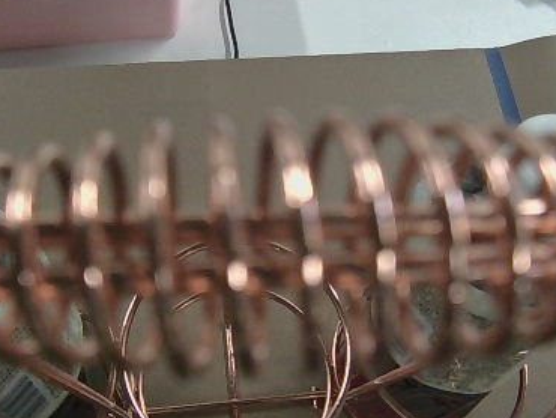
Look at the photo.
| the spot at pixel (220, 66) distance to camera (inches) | 17.9 |
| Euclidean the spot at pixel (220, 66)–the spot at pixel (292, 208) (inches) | 14.3 |
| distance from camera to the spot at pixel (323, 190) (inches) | 16.6 |
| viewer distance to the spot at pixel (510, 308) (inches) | 4.6 |
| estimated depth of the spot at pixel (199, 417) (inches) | 14.2 |
